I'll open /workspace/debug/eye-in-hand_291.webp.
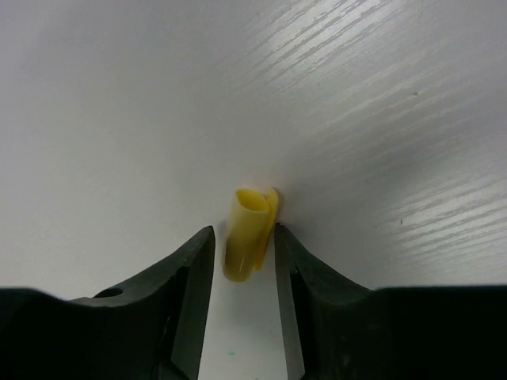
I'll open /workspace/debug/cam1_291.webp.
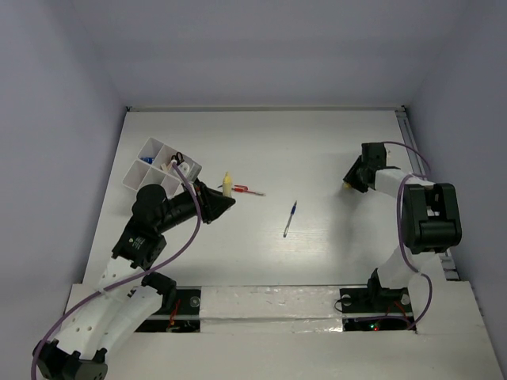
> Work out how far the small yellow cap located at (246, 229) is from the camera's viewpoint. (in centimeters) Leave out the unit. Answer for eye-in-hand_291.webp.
14
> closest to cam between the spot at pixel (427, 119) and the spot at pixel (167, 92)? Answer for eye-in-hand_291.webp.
spot at pixel (427, 119)
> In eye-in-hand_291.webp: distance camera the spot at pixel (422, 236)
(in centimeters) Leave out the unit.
14
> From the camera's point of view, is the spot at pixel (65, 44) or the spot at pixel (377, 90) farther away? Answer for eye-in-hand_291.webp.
spot at pixel (65, 44)
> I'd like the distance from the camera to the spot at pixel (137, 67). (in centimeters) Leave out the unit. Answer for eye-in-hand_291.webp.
15
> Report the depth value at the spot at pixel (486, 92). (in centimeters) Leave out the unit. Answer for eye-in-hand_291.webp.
11
